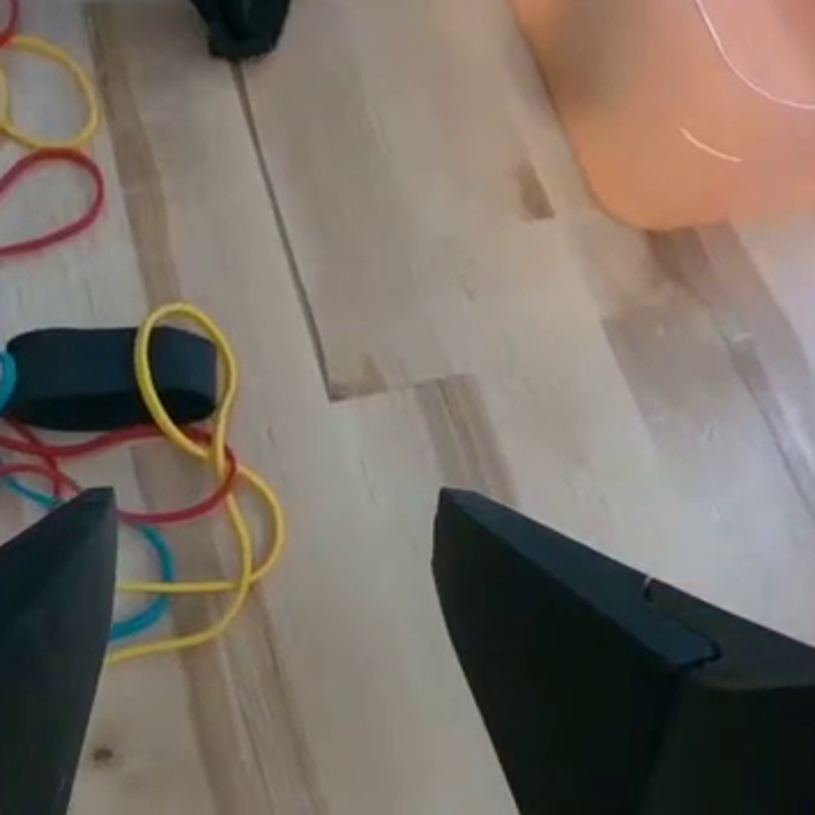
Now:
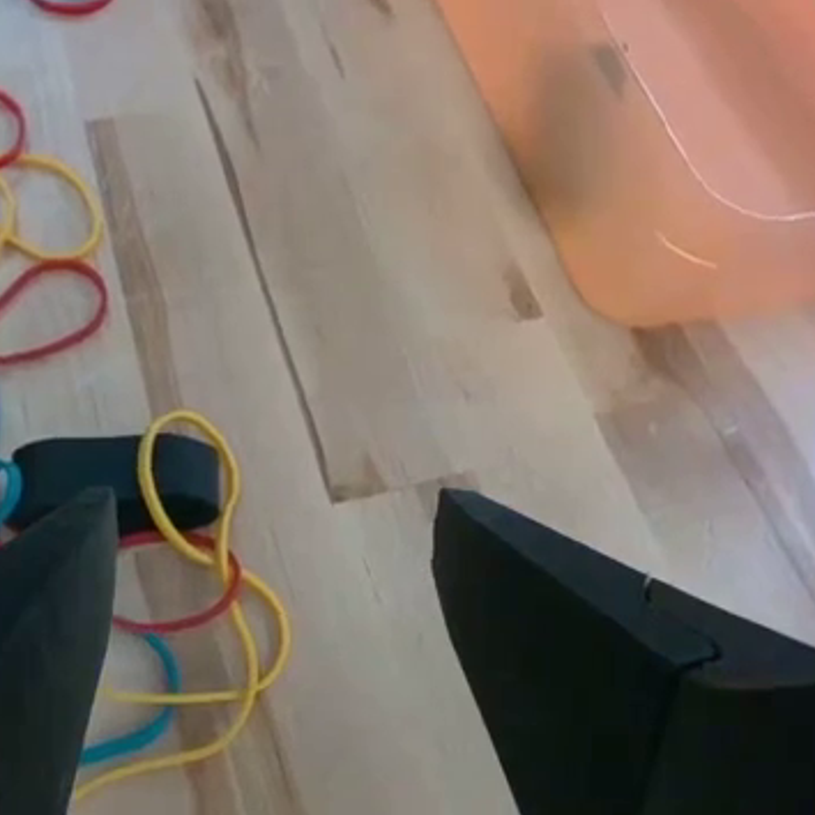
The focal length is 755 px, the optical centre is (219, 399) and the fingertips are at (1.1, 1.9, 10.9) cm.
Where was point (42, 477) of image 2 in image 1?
[37, 370]
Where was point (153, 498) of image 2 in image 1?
[150, 394]
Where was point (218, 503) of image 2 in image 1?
[215, 398]
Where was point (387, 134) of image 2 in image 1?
[399, 21]
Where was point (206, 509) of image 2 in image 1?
[203, 404]
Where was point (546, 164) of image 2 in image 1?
[566, 54]
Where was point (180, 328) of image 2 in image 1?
[179, 220]
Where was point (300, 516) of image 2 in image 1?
[297, 412]
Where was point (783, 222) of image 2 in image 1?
out of view
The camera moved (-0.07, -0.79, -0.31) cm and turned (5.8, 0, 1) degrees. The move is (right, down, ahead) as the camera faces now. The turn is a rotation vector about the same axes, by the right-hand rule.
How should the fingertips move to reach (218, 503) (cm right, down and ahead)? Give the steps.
Match in image 1: (215, 398)
Lens distortion: small
Without the rotation = (215, 398) rotated by (-5.8, 0, -1) degrees = (216, 475)
Disparity in y = 475 − 503 = -28 px
Pixels from centre = 475 − 399 = 76 px
Depth = (focal length × move down − pixels from centre × move ahead) ÷ disparity = (755 × (-0.79) − 76 × (-0.31)) ÷ (-28) = (-596.45 − (-23.56)) ÷ (-28) = -572.89 ÷ (-28) = 20.5 cm
Right of the camera = (x − centre x) × depth ÷ focal length = (218 − 219) × 20.5 ÷ 755 = 0.0 cm
Down from the camera = (y − centre y) × depth ÷ focal length = (503 − 399) × 20.5 ÷ 755 = 2.8 cm
From the fingertips = (right, down, depth) − fingertips = (0.0, 2.8, 20.5) − (1.1, 1.9, 10.9) = (-1.1, 0.9, 9.6) cm
Is that point where the fingertips would close? no
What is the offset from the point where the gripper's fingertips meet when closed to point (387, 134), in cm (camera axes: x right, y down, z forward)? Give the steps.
Match in image 1: (399, 21)
Lens distortion: small
Without the rotation = (399, 21) rotated by (-5.8, 0, -1) degrees = (385, 109)
Disparity in y = 109 − 134 = -25 px
Pixels from centre = 109 − 399 = -290 px
Depth = (focal length × move down − pixels from centre × move ahead) ÷ disparity = (755 × (-0.79) − (-290) × (-0.31)) ÷ (-25) = (-596.45 − 89.9) ÷ (-25) = -686.35 ÷ (-25) = 27.5 cm
Right of the camera = (x − centre x) × depth ÷ focal length = (387 − 219) × 27.5 ÷ 755 = 6.1 cm
Down from the camera = (y − centre y) × depth ÷ focal length = (134 − 399) × 27.5 ÷ 755 = -9.7 cm
From the fingertips = (right, down, depth) − fingertips = (6.1, -9.7, 27.5) − (1.1, 1.9, 10.9) = (5.0, -11.6, 16.6) cm
Is that point where the fingertips would close? no
